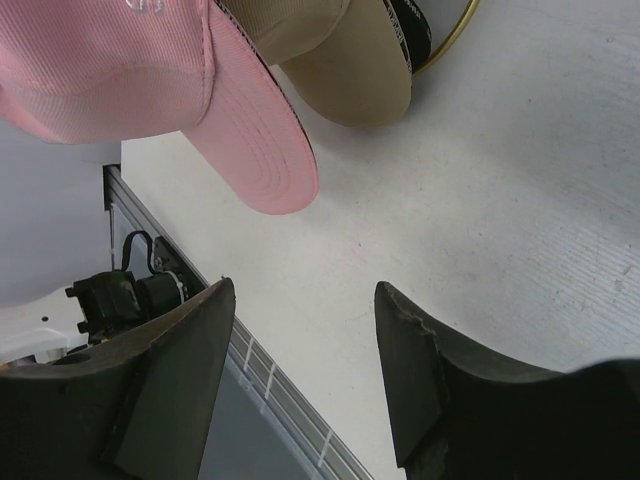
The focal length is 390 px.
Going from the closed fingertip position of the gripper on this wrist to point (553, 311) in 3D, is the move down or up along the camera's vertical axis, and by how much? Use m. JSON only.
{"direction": "down", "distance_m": 0.021}

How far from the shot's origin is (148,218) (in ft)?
2.144

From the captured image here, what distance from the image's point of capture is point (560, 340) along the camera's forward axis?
0.741ft

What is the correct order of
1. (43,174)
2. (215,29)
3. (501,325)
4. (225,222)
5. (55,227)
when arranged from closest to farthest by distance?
(215,29) → (501,325) → (225,222) → (43,174) → (55,227)

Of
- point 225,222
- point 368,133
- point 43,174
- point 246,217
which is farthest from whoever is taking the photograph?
point 43,174

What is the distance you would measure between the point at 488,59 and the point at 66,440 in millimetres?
253

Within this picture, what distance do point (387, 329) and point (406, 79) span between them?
0.150 meters

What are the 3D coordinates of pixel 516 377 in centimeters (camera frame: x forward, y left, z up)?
(6.1, -3.1, -2.1)

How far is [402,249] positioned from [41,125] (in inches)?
8.97

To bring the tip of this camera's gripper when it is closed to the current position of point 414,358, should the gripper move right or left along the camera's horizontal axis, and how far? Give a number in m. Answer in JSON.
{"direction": "right", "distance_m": 0.028}

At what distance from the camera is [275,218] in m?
0.399

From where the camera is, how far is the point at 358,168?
308 millimetres

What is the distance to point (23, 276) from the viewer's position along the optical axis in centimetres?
73.8

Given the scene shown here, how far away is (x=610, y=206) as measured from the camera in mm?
196

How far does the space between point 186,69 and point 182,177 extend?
40.7cm

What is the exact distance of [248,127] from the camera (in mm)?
173

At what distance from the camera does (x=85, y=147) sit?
2.272 feet

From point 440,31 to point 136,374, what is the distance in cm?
25.2

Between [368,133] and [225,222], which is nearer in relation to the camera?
[368,133]

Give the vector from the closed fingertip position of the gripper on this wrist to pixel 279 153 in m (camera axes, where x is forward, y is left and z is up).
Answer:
(0.030, 0.012, 0.059)

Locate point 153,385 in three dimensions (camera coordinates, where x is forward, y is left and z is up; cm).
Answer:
(7.9, 3.4, -2.8)

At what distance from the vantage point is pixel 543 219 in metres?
0.219

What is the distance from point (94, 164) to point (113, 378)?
0.780 meters

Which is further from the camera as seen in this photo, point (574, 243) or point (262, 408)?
point (262, 408)

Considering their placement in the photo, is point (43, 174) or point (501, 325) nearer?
point (501, 325)

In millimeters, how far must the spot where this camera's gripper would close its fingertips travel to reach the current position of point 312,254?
219

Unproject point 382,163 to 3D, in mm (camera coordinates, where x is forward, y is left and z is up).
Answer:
(291, -46, 61)
